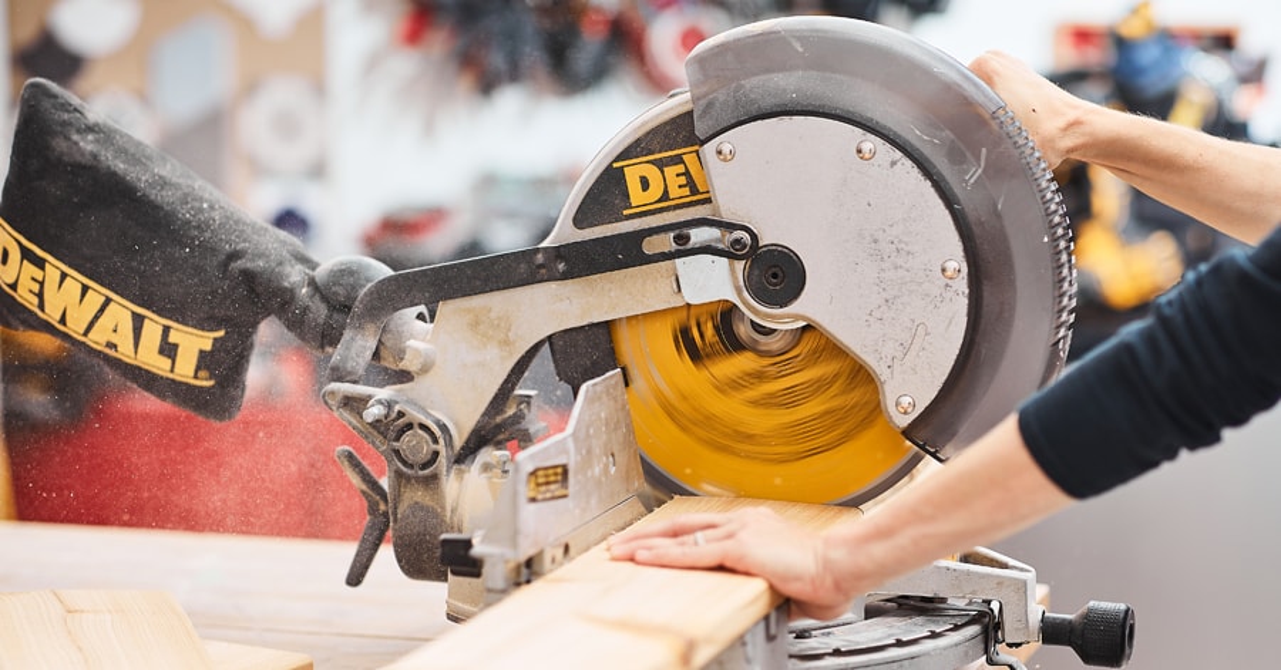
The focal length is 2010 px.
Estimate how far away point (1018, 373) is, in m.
1.518
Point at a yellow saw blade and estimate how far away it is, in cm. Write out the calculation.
Location: (756, 408)
Edge pixels: (617, 354), (910, 465)
Apparent size = √((910 − 617)² + (465 − 354)²) = 313 px
Physical size ≈ 25.0 cm
Depth = focal length × physical size ÷ apparent size = 2010 × 25.0 ÷ 313 = 160.5 cm
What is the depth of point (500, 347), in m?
1.596
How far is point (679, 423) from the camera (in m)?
1.623
